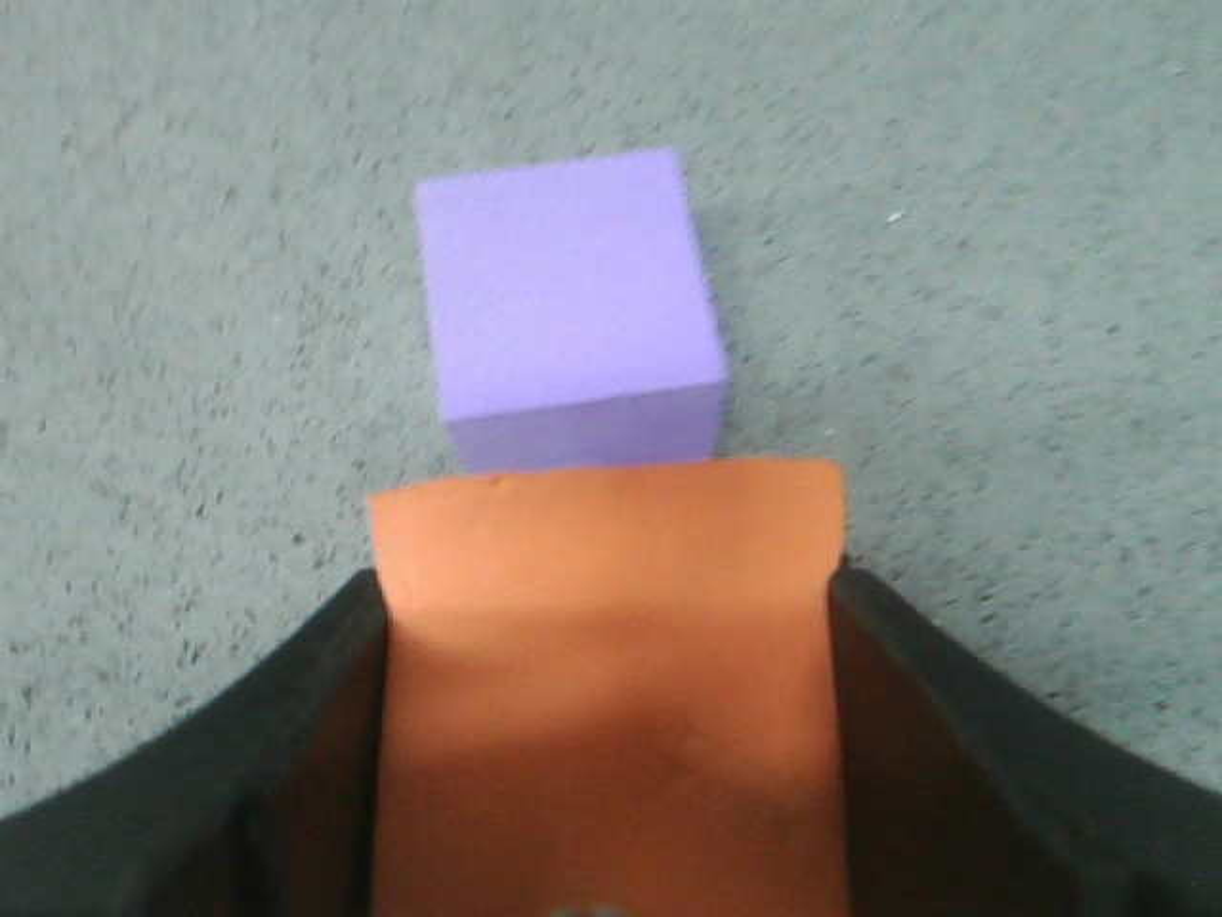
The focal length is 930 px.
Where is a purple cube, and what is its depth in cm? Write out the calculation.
Pixel: (579, 354)
Endpoints: (432, 335), (708, 300)
Size in the image = sqrt((708 - 432)**2 + (335 - 300)**2) = 278 px
True size ~ 5.9 cm
Depth = focal length * true size / size in the image = 930 * 5.9 / 278 = 19.7 cm
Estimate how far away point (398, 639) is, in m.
0.106
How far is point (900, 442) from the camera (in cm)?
24.9
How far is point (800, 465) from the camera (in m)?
0.114
